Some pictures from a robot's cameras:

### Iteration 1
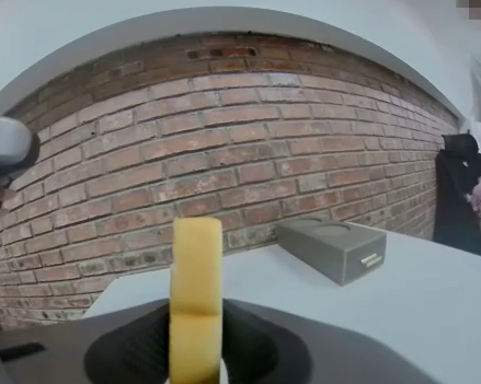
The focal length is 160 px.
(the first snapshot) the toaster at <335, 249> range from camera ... 25 centimeters

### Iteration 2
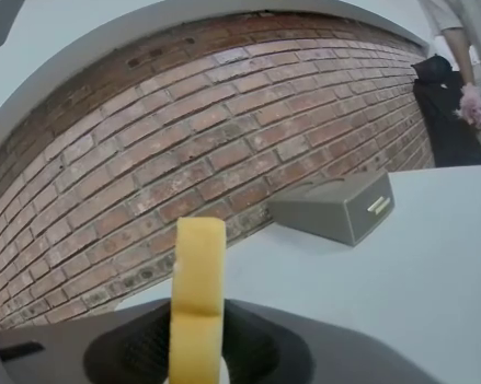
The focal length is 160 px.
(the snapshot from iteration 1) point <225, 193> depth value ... 45 centimeters
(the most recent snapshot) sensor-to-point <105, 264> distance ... 32 centimeters
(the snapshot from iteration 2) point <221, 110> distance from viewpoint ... 44 centimeters
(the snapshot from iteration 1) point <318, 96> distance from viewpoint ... 54 centimeters
